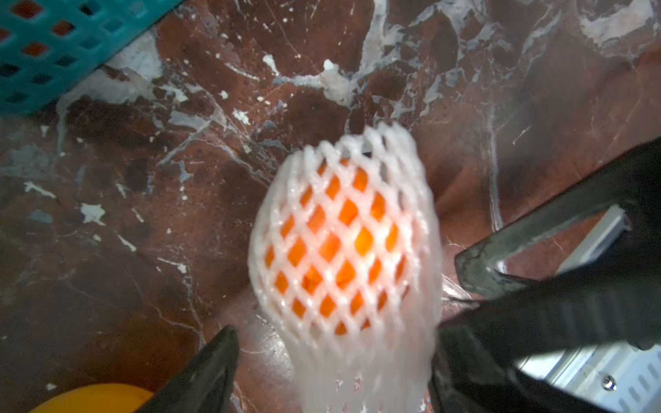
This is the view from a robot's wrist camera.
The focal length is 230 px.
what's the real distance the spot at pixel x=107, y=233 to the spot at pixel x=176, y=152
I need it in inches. About 1.9 in
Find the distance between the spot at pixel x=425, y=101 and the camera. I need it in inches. About 5.2 in
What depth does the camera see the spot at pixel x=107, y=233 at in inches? About 4.4 in
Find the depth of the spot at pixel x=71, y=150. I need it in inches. About 4.2 in
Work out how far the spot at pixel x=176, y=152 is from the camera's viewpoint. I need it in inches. About 4.4 in
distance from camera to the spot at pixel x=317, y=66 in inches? About 4.7 in
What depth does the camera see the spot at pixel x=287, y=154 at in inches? About 4.8 in
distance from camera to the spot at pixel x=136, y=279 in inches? About 4.5 in
